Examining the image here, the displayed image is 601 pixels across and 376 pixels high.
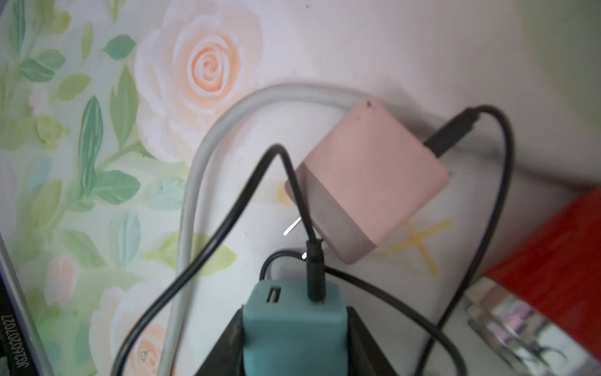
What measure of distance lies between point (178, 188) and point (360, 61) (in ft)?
0.393

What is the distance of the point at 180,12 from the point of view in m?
0.127

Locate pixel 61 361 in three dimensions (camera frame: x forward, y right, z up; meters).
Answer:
(0.164, -0.183, -0.120)

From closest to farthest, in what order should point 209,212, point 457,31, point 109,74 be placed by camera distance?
point 457,31, point 209,212, point 109,74

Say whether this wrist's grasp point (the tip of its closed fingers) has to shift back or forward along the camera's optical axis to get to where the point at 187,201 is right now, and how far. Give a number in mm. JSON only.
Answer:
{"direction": "forward", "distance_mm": 32}

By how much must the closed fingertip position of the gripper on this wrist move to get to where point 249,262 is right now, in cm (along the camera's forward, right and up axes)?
(2.2, -2.6, 1.7)

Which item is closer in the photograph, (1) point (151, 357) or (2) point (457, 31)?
(2) point (457, 31)

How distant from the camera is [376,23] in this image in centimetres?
9.7

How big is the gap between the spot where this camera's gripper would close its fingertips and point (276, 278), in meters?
0.023

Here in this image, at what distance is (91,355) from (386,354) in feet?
0.670

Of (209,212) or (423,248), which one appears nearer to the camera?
(423,248)

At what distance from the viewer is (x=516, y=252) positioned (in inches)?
3.21

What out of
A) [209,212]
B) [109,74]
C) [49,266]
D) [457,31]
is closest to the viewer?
[457,31]

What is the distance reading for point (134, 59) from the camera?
0.452 feet

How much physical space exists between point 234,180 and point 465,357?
132 millimetres

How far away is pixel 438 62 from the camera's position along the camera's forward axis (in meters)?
0.091

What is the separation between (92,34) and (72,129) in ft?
0.212

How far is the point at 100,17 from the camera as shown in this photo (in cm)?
14.6

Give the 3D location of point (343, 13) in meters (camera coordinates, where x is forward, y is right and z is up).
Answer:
(0.101, 0.023, 0.082)

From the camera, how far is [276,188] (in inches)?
4.37

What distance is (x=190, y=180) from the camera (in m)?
0.126

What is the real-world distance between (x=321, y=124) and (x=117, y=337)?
0.624 feet

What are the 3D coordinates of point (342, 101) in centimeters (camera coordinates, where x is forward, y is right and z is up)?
(10.1, 2.3, 4.2)

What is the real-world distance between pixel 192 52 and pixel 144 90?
41 mm

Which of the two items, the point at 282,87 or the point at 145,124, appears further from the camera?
the point at 145,124

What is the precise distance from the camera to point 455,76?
0.089m

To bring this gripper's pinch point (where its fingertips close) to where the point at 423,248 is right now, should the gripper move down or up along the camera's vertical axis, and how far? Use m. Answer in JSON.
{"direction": "up", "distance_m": 0.029}
